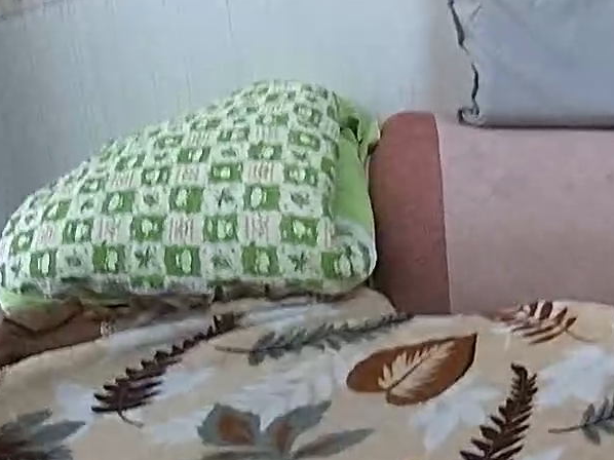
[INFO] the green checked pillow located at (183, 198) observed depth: 769 mm
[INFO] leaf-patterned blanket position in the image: (163, 424)
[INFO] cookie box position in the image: Not in the image
